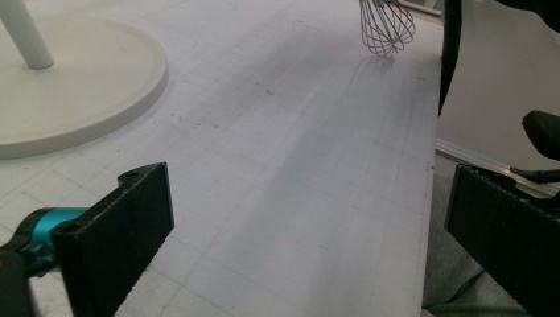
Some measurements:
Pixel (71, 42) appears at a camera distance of 0.282m.
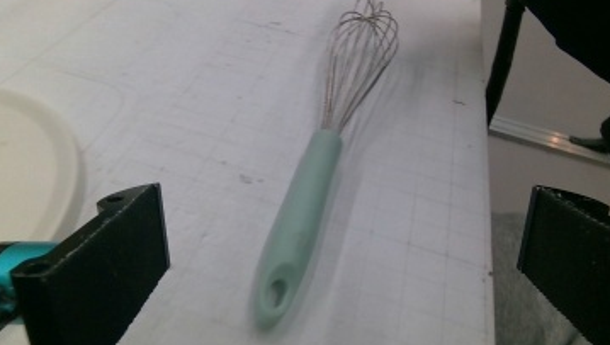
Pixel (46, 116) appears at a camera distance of 0.252m.
